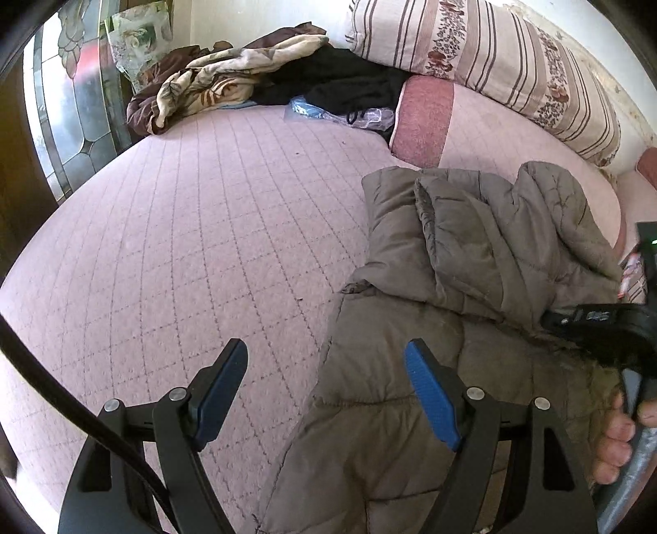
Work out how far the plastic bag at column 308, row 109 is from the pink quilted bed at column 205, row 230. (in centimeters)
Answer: 38.9 centimeters.
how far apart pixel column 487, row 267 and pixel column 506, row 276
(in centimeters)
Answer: 2.5 centimeters.
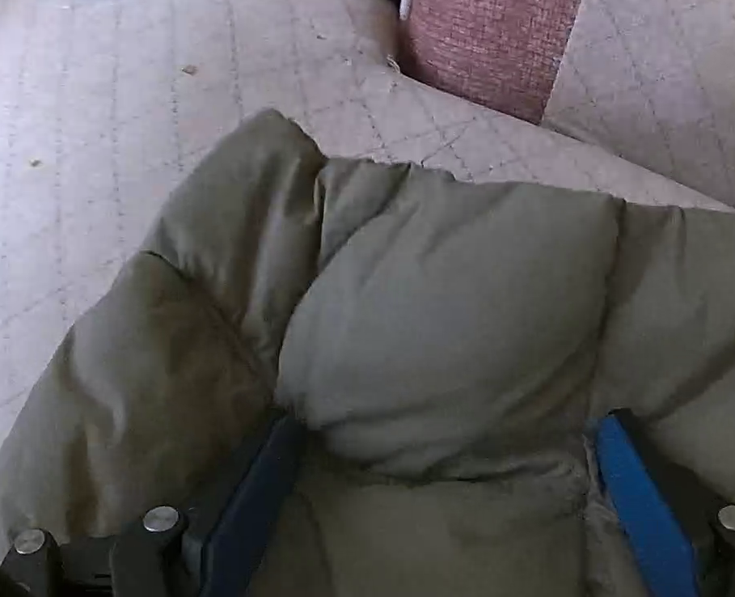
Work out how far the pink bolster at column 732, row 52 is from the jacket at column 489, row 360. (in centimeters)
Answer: 21.9 centimeters.
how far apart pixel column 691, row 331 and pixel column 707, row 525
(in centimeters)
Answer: 5.6 centimeters.
